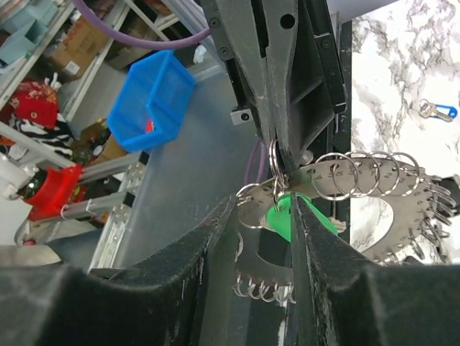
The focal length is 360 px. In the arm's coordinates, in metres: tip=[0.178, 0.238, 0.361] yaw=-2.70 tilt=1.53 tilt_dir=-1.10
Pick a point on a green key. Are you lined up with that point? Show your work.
Green key: pixel (278, 219)
Spot straight below the gripper: (436, 341)
Error right in the picture ≈ -0.007 m
Error up in the picture ≈ 0.006 m
Picture right, in the arm's axes = (cos(yaw), sin(yaw)) = (cos(-2.70), sin(-2.70)) = (-0.904, -0.427)
Picture up, in the arm's axes = (-sin(yaw), cos(yaw)) = (0.427, -0.904)
Move = error right × picture right + error up × picture up = -0.007 × (-0.904, -0.427) + 0.006 × (0.427, -0.904) = (0.009, -0.002) m
Target = tip + move = (0.178, 0.238) + (0.009, -0.002) = (0.187, 0.236) m
Length of the move = √(0.009² + (-0.002)²) = 0.009 m
Lined up (within 0.02 m)? 0.009 < 0.02, so yes
